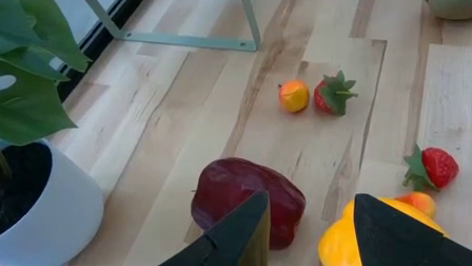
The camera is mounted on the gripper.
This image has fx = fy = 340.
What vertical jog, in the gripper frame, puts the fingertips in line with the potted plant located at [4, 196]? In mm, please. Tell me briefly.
Go 63 mm down.
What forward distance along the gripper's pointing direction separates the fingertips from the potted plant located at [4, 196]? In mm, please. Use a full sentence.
Moving straight along its axis, the tool tip reaches the level of the potted plant located at [4, 196] after 122 mm.
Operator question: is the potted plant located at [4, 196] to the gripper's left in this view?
Yes
